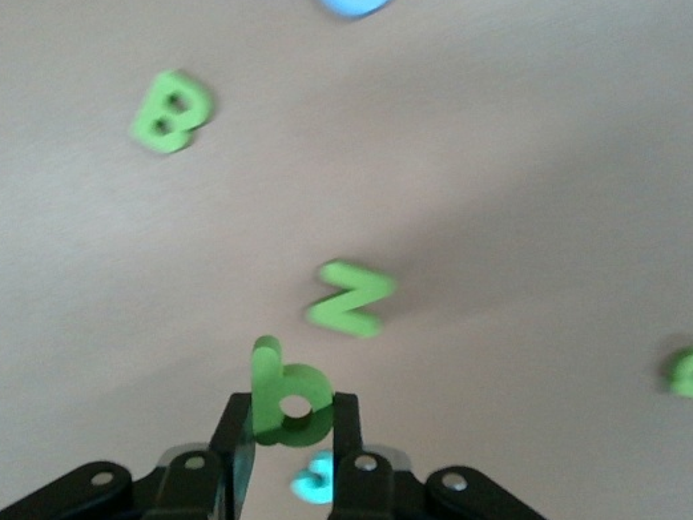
(1) What's the camera depth reading for the teal letter at <314, 476>? Give it in centimetres. Use a full sentence.
Solution: The picture puts the teal letter at <314, 476> at a depth of 26 centimetres.
(2) the spot at <363, 460> or the spot at <640, 172> nearer to camera
Use a full sentence.
Solution: Comparing the spot at <363, 460> and the spot at <640, 172>, the smaller distance from the camera belongs to the spot at <363, 460>.
(3) How far is the spot at <640, 172> to the teal letter at <314, 476>? Give it in centimetres. Use a full sentence.
Solution: The distance of the spot at <640, 172> from the teal letter at <314, 476> is about 21 centimetres.
